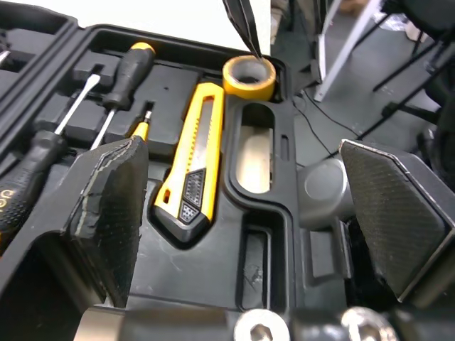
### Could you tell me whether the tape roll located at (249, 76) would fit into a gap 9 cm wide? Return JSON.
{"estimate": true}

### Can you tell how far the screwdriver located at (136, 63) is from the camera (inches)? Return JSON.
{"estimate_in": 9.3}

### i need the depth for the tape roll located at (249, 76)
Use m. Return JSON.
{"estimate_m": 0.250}

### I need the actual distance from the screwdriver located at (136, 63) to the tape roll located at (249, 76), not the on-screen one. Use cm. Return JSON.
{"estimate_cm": 9.8}

